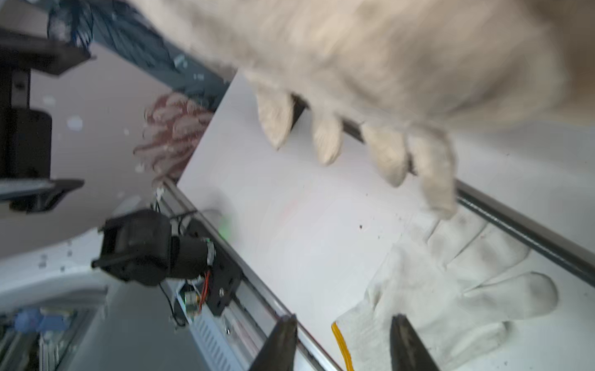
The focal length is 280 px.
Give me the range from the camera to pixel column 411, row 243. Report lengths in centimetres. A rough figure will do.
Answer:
28
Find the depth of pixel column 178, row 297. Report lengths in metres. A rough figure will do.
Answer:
0.54
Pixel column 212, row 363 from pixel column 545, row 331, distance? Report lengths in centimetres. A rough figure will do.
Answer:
41
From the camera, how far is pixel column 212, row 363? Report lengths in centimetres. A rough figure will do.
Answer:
44
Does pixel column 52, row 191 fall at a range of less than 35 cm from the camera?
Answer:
yes
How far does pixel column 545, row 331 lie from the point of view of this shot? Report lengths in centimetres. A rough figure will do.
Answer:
20
